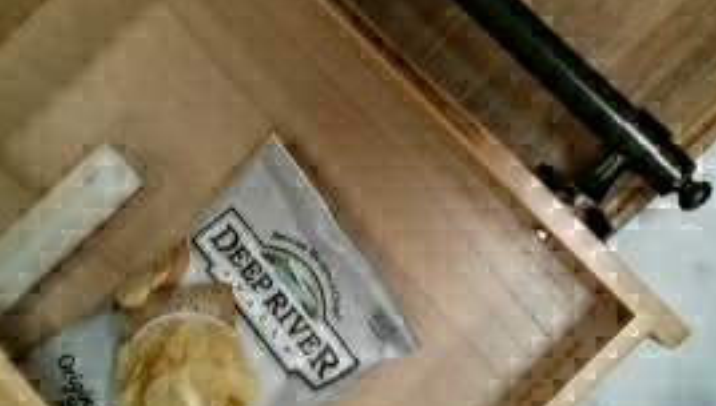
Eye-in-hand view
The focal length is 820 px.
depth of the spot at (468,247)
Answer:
About 43 cm.
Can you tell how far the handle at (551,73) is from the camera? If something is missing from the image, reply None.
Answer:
About 37 cm.
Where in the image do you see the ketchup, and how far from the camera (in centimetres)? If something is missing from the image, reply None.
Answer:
None
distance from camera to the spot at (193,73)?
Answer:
About 45 cm.
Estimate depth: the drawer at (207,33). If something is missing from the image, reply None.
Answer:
About 45 cm.
